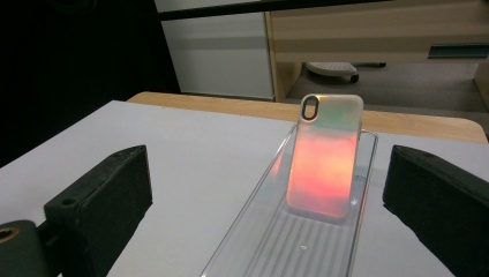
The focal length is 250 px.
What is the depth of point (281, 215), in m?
0.302
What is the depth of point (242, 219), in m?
0.229
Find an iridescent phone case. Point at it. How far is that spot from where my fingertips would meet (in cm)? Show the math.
Where the fingertips would meet: pixel (263, 152), depth ≈ 11.2 cm
Iridescent phone case: pixel (324, 156), depth ≈ 29.3 cm
Forward = object depth − fingertip depth = 29.3 − 11.2 = 18.1 cm
Right of the fingertips ≈ 8.6 cm
Down from the fingertips ≈ 1.5 cm
Straight-line distance = √(forward² + right² + down²) = √(18.1² + 8.6² + 1.5²) = 20.1 cm
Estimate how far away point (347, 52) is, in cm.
130.9
